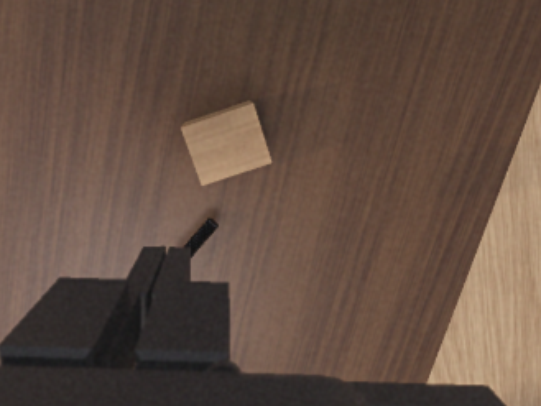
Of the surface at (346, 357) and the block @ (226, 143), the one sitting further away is the surface at (346, 357).
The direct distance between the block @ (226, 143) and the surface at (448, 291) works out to 12.2cm.
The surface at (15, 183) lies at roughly 15.6cm from the camera.
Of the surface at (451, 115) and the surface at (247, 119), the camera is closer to the surface at (247, 119).
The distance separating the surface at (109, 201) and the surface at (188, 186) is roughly 3.3cm.
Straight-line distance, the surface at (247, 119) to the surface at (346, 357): 12.3cm.
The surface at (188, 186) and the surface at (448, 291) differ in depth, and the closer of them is the surface at (188, 186).
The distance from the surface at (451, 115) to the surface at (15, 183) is 17.7cm.
